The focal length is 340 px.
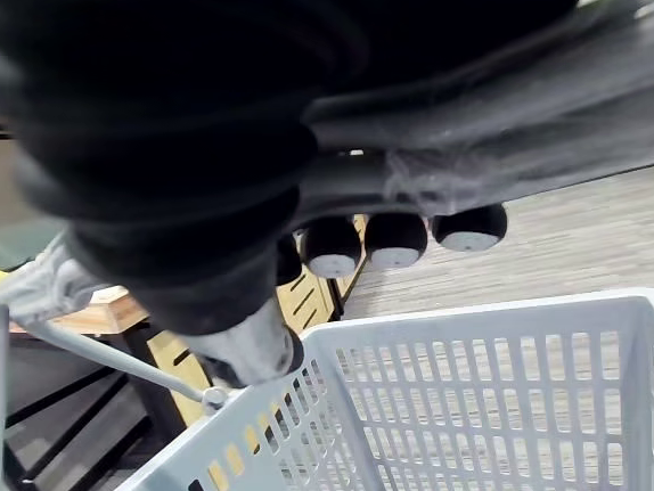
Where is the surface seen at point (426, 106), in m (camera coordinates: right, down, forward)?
(0.021, -0.029, 0.074)

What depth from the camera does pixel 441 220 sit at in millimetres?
101

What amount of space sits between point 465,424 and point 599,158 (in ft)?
0.903

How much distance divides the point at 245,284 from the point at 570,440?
0.965 ft

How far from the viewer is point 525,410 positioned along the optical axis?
0.835 feet

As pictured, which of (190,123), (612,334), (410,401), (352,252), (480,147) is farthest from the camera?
(410,401)

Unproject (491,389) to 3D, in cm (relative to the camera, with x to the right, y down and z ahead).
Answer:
(13.0, 11.4, 26.5)

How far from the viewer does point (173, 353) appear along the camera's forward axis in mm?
973

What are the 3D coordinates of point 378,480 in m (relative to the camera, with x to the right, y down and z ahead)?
(0.054, 0.246, 0.343)

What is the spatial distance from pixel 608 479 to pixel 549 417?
0.057m

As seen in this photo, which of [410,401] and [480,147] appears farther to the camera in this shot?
[410,401]

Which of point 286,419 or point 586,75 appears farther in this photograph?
point 286,419

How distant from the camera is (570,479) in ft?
0.810

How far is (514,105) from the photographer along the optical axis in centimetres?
7.0

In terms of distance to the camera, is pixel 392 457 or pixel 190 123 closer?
pixel 190 123

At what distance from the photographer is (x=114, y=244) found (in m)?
0.060

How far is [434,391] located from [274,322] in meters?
0.251

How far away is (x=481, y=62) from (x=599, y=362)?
0.249m

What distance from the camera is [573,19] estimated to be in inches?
2.49

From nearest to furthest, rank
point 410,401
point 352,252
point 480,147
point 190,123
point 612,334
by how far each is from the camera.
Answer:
point 190,123, point 480,147, point 352,252, point 612,334, point 410,401

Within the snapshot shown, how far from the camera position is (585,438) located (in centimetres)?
23.8

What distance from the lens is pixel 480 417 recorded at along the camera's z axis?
274mm

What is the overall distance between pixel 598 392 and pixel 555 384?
25 mm
